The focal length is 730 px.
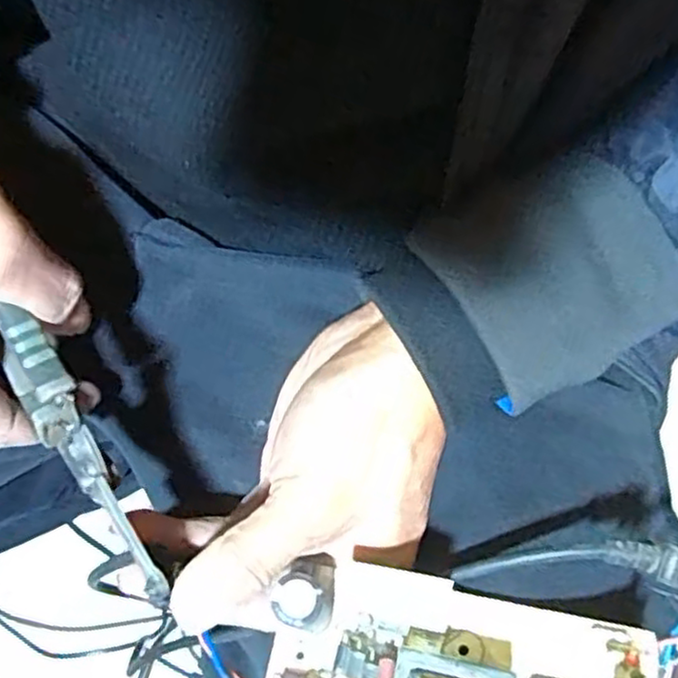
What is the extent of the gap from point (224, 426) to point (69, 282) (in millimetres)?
106

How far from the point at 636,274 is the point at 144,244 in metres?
0.203

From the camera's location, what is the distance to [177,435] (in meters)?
0.343

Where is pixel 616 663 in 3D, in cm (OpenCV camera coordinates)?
(9.1, 10.7, 23.9)

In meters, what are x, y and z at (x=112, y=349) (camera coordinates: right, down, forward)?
(-0.110, 0.005, 0.346)

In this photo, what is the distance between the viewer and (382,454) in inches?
9.70

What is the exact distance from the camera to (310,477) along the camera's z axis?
0.800 ft

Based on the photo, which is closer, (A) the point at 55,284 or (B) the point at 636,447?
(A) the point at 55,284

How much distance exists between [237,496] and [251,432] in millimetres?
32

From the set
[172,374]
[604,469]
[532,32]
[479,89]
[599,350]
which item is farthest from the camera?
[172,374]

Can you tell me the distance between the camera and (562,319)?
256mm

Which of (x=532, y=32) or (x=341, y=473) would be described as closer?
(x=532, y=32)

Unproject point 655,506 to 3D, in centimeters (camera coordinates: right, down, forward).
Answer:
(13.6, 7.3, 32.1)

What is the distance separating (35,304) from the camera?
256 mm

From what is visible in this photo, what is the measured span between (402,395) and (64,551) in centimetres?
56.0

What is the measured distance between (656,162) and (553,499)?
12.4 centimetres

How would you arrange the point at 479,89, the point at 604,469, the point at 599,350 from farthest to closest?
the point at 604,469 → the point at 599,350 → the point at 479,89

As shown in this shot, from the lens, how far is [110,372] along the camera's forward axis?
343 mm

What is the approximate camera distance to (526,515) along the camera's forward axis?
27.8 cm

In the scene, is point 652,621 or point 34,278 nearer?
point 34,278

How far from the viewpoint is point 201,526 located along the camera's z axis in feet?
0.953

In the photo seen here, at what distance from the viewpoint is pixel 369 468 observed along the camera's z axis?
0.803ft

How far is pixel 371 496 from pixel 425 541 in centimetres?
4.2
